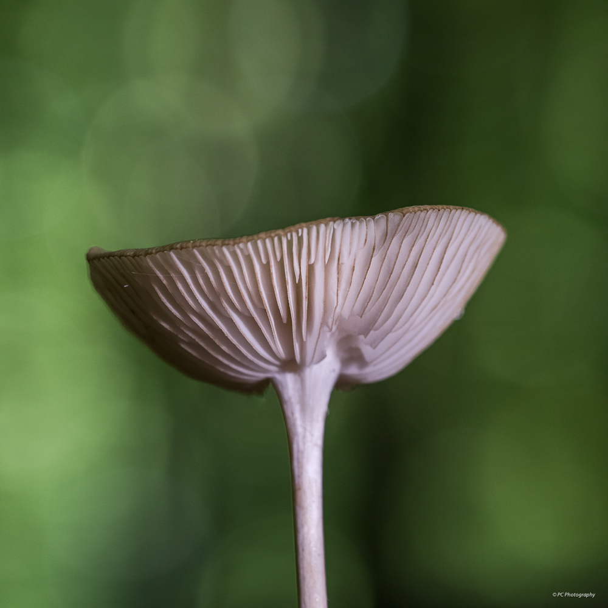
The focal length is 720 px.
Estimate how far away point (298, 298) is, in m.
0.085
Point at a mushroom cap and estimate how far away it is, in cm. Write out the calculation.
Location: (303, 294)
Opposite edges: (120, 315), (485, 273)
Span in the image = √((485 - 120)² + (315 - 273)²) = 367 px
Actual span ≈ 4.4 cm
Distance from the camera = focal length · actual span / span in the image = 720 · 4.4 / 367 = 8.6 cm
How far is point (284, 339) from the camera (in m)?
0.091
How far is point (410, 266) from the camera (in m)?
0.084
